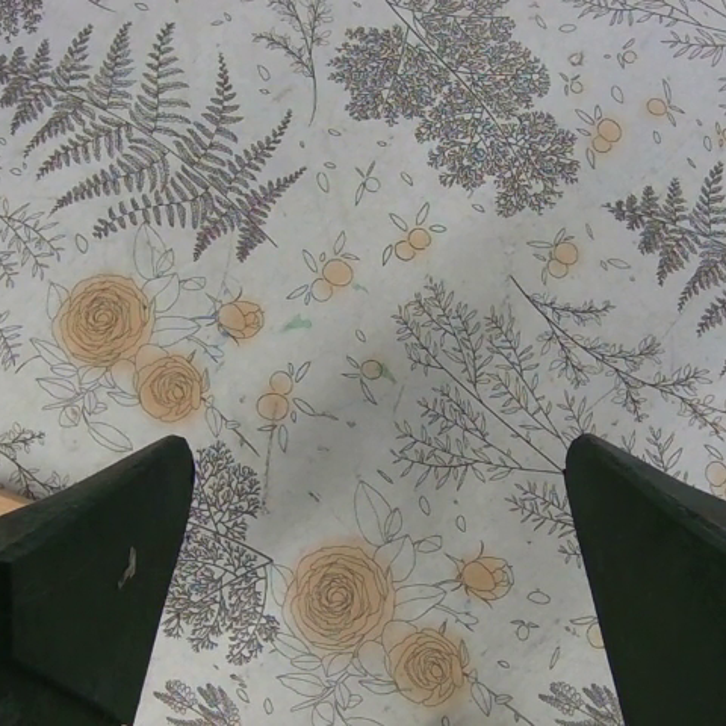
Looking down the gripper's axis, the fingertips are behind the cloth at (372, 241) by 13.5 centimeters.
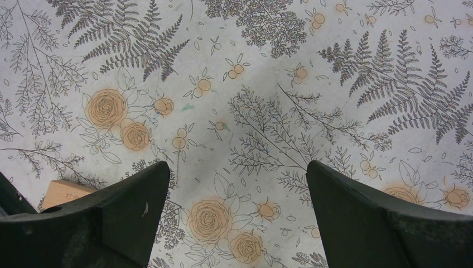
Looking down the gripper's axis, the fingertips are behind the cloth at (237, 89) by 10.4 centimeters.
